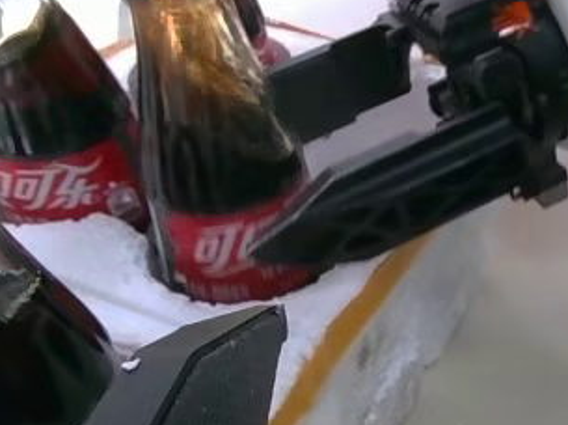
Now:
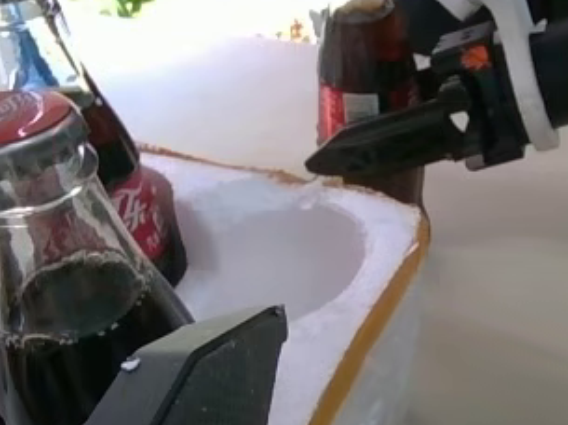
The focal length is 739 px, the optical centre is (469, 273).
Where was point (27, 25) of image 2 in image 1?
out of view
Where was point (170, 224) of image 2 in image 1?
hidden
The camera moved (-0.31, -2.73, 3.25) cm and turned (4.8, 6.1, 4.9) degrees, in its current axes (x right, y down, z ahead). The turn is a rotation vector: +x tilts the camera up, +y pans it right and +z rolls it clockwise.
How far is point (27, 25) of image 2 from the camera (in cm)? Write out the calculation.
In image 1: out of view, so can't triangulate
Depth by eye ≈ 22.7 cm
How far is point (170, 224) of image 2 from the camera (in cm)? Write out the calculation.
In image 1: hidden, so can't triangulate
Depth by eye ≈ 27.6 cm
